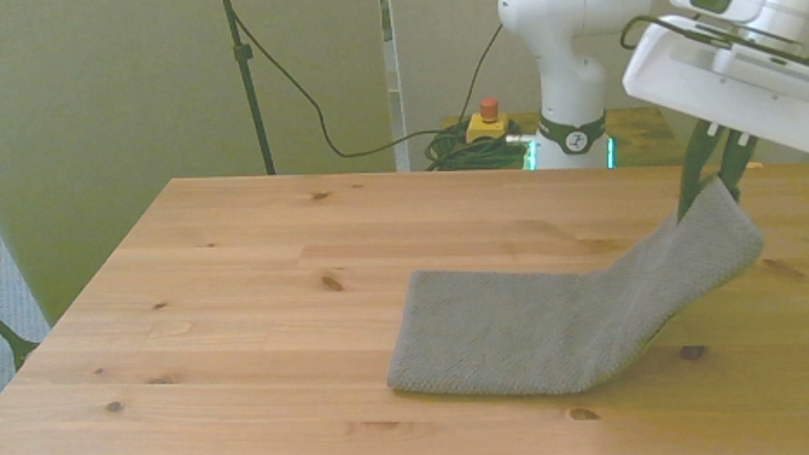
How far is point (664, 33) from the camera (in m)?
0.56
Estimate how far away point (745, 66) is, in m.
0.56
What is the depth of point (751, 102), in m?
0.56
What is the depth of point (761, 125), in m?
0.57
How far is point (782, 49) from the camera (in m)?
0.54
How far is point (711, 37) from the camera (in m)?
0.55
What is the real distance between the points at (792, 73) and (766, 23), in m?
0.06
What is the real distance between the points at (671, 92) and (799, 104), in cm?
10.2
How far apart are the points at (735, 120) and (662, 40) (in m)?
0.09
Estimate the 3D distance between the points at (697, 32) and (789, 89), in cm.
9.0
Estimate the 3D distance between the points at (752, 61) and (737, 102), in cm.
3.5
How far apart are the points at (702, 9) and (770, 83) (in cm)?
8.5
